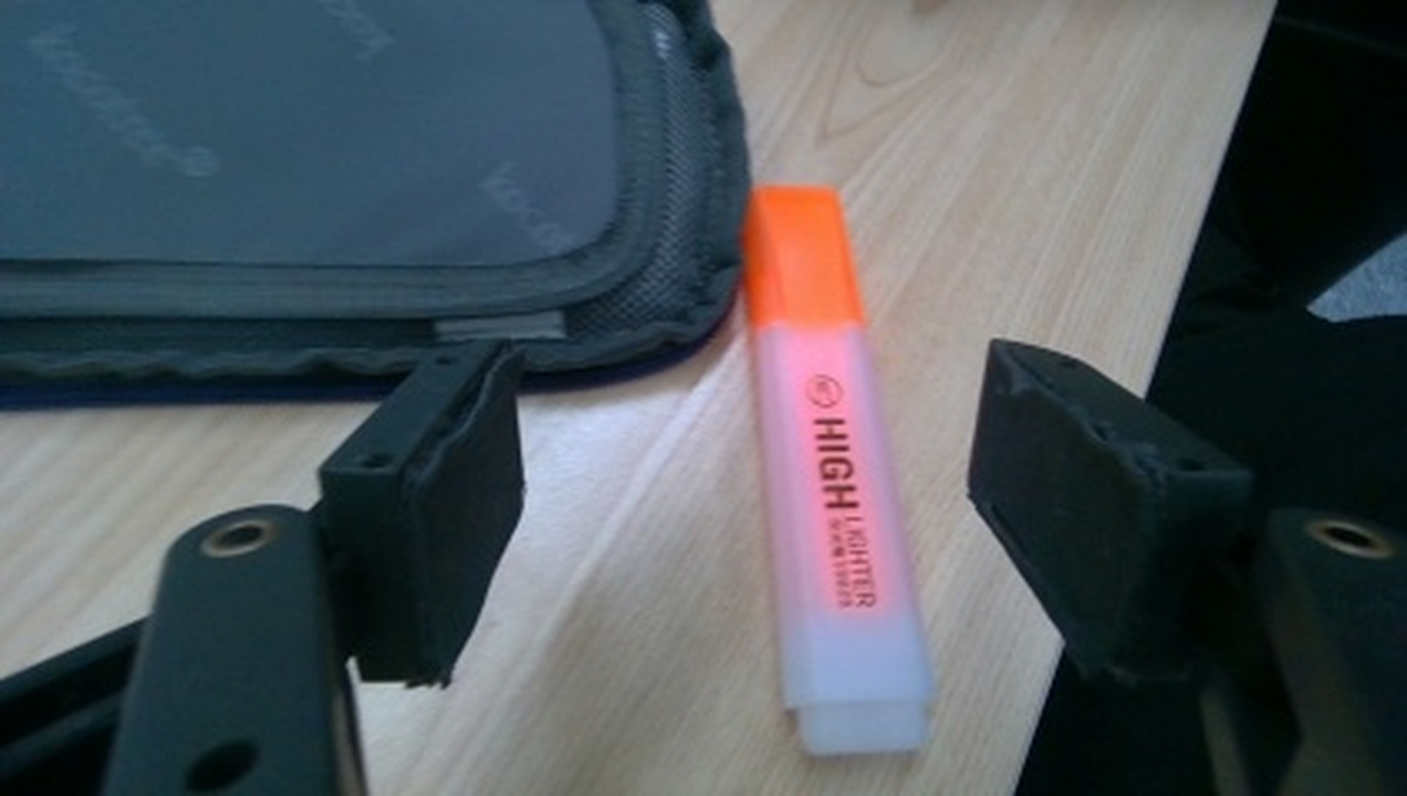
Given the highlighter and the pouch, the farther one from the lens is the pouch.
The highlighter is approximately 25 mm in width.
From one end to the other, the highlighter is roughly 121 mm.
